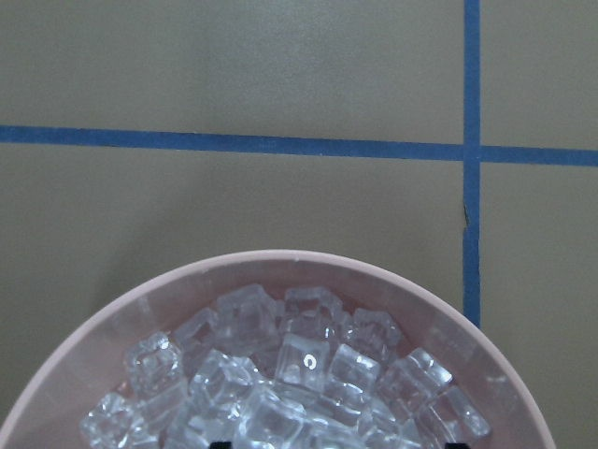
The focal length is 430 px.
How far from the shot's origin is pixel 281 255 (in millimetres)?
149

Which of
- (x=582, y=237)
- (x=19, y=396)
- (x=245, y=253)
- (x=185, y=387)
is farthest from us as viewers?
(x=582, y=237)

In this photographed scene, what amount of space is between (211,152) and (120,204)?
0.060 m

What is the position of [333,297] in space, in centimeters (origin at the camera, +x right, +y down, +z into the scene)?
(1.5, 3.4, 19.8)

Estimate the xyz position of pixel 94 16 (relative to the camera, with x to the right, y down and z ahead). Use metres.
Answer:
(-0.122, -0.123, 0.256)

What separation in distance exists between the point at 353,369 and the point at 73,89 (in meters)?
0.219

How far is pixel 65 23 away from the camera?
0.835 ft

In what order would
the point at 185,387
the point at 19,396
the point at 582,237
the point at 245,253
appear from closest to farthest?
the point at 245,253, the point at 185,387, the point at 19,396, the point at 582,237

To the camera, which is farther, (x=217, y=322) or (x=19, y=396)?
(x=19, y=396)

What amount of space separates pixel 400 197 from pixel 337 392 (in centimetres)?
11.8

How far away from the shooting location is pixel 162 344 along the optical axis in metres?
0.194

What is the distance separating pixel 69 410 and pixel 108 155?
0.139 meters

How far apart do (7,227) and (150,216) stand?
0.080m

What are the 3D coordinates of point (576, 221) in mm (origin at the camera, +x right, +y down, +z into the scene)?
(165, -1, 257)

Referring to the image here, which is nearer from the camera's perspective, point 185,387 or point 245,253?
point 245,253

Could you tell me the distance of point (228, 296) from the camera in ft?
0.641

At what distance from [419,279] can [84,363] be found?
17.5cm

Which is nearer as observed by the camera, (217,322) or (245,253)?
(245,253)

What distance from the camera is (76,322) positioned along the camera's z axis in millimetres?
240

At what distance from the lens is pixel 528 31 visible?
10.50 inches

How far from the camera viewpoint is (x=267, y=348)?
192 millimetres

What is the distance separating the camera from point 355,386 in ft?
0.626

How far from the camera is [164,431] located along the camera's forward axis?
0.623ft
